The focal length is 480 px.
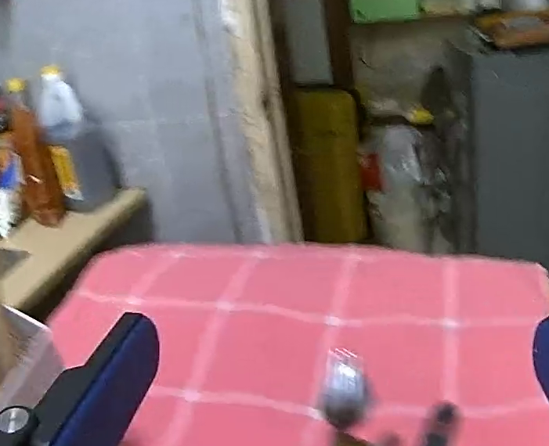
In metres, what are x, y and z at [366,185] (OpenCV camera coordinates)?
(0.316, -0.128, 1.641)

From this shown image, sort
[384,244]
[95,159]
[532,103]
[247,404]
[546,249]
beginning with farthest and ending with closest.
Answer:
1. [384,244]
2. [546,249]
3. [532,103]
4. [95,159]
5. [247,404]

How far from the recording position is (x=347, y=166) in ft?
5.257

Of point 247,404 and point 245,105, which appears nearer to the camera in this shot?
point 247,404

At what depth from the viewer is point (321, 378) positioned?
14.81 inches

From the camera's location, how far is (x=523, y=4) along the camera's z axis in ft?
3.422

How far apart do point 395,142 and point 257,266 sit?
1.216 m

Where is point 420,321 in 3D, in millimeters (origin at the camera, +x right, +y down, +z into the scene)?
(127, 89, 406)

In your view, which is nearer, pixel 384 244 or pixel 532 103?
pixel 532 103

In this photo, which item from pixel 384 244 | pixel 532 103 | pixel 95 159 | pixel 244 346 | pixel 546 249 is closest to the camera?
pixel 244 346

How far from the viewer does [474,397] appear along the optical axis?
1.055ft

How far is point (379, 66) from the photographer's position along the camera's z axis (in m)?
1.850

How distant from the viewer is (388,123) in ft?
5.919

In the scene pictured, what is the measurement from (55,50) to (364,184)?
1.150 metres

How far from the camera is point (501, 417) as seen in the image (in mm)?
299

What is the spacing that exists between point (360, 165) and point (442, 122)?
31.8cm

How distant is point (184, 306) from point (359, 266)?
0.595 ft

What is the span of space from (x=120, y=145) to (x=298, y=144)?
0.317m

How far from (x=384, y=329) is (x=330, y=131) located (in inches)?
48.53

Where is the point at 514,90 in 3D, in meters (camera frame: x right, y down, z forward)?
(0.496, -0.274, 0.882)

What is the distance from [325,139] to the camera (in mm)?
1587

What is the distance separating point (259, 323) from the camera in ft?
1.405

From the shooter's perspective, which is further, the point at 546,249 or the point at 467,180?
the point at 467,180
